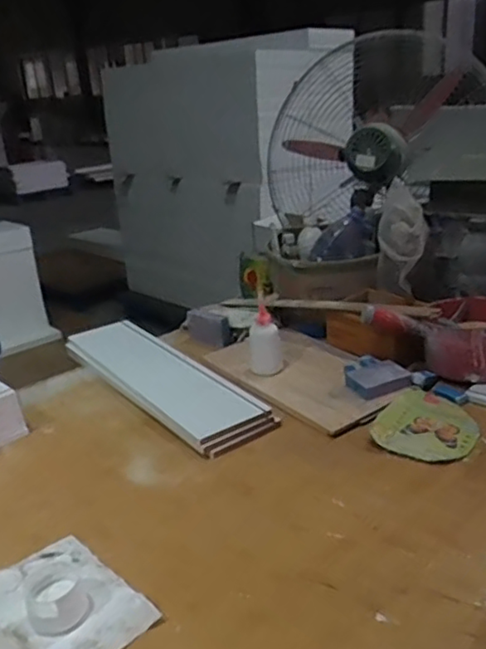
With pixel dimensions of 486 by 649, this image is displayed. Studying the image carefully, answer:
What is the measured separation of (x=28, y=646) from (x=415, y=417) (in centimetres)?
64.8

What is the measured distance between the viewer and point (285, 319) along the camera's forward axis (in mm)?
1378

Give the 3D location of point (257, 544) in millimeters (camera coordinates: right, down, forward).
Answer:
(18, 274, 764)

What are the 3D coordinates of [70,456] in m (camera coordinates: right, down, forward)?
(-0.273, 0.208, 0.981)

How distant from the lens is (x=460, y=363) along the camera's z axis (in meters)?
1.090

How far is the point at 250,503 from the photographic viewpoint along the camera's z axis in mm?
841

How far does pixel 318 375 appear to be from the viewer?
3.815ft

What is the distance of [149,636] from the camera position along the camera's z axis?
0.651m

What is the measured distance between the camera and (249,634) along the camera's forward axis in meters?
0.646

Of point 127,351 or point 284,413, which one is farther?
point 127,351

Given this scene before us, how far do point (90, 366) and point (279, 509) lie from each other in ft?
1.919

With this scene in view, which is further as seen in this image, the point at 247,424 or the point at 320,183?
the point at 320,183

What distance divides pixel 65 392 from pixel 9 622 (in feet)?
1.771

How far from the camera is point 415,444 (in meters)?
0.943

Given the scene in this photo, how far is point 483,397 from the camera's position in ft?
3.476

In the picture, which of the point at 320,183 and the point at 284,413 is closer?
the point at 284,413

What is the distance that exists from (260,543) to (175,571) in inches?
4.36

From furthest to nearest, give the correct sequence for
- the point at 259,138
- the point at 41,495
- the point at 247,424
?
the point at 259,138
the point at 247,424
the point at 41,495

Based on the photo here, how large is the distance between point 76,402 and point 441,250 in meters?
0.812

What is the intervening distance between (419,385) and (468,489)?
278 millimetres

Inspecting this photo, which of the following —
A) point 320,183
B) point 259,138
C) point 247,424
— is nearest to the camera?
point 247,424

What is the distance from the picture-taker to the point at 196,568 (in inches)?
28.77

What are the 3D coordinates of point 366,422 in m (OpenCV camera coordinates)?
(0.203, 0.161, 1.001)
